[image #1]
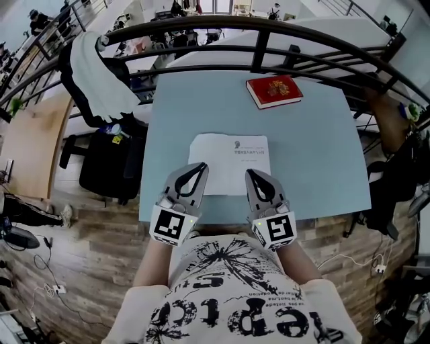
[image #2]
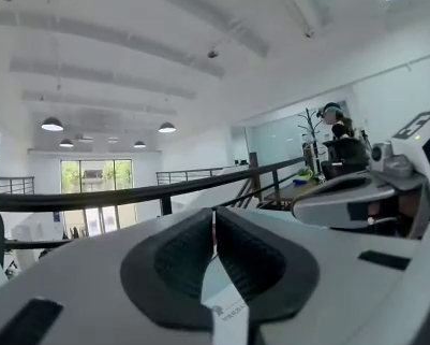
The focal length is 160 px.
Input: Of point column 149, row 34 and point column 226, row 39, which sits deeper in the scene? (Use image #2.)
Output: point column 226, row 39
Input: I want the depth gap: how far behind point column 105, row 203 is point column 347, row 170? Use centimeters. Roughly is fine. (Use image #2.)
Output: 22 cm
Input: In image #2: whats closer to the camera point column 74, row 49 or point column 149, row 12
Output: point column 149, row 12
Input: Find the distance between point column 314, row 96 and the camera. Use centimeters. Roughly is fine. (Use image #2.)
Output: 294 cm
